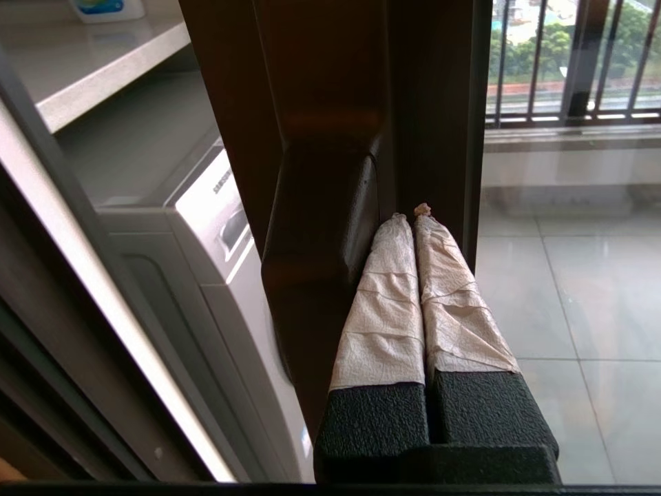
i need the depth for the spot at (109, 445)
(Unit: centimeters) 33
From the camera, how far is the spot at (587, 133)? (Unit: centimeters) 189
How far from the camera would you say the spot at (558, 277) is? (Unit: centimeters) 162
